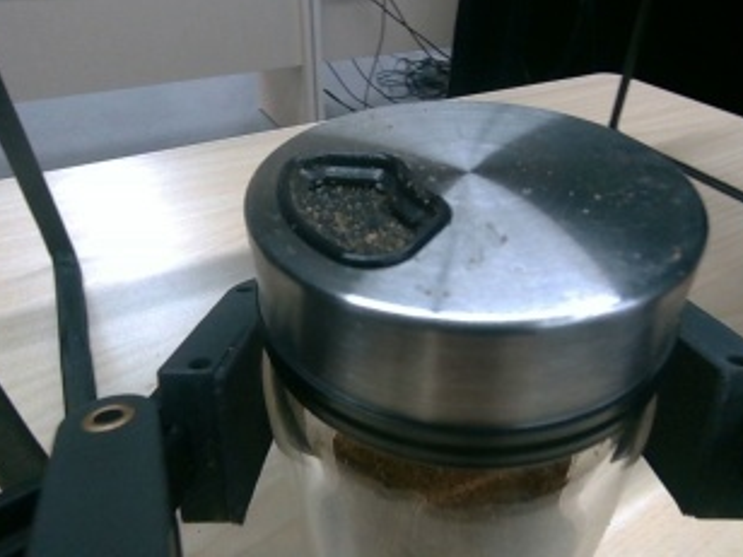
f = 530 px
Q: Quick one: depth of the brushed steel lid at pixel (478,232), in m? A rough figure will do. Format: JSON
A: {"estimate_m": 0.07}
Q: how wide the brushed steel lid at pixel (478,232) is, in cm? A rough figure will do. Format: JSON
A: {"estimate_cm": 5}
